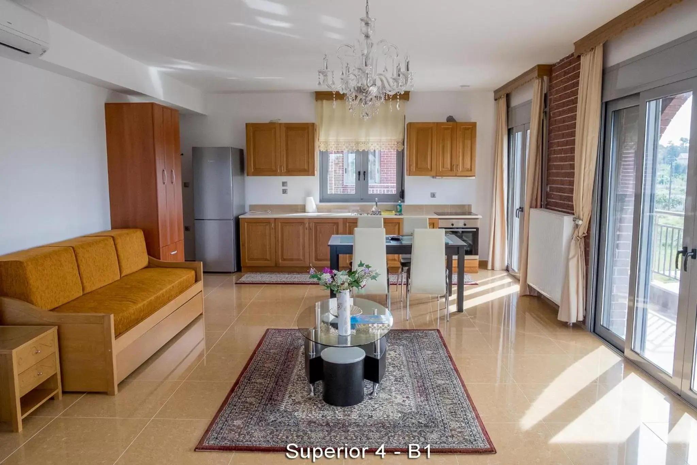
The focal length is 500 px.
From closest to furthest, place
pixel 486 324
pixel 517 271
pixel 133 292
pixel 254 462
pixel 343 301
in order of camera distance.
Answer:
1. pixel 254 462
2. pixel 343 301
3. pixel 133 292
4. pixel 486 324
5. pixel 517 271

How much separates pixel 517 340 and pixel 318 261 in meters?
3.47

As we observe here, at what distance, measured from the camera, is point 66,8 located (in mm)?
3537

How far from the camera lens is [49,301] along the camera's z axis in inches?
139

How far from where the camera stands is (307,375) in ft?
10.9

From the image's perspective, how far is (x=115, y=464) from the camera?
252 centimetres

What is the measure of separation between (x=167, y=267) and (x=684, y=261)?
443 cm

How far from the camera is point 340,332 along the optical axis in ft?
10.6

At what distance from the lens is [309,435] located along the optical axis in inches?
110

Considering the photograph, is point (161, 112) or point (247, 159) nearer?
point (161, 112)

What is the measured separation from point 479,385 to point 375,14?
274 cm

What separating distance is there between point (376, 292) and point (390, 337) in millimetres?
623

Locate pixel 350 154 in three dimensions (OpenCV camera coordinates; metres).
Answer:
(0.02, -1.19, 7.62)

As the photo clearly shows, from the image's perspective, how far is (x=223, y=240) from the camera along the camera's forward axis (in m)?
7.09

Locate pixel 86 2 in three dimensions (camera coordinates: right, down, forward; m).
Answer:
(-1.77, -1.56, 3.41)

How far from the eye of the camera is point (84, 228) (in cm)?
480

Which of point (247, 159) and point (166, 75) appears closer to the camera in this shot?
point (166, 75)

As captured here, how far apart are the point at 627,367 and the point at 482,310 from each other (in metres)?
1.64

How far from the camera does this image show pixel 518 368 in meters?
3.72

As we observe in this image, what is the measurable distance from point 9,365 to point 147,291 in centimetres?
135

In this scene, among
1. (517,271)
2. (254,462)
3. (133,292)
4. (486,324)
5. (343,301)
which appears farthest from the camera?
(517,271)

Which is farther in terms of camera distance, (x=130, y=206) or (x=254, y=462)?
(x=130, y=206)

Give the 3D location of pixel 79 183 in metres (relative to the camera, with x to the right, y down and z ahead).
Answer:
(-2.51, -0.46, 4.70)
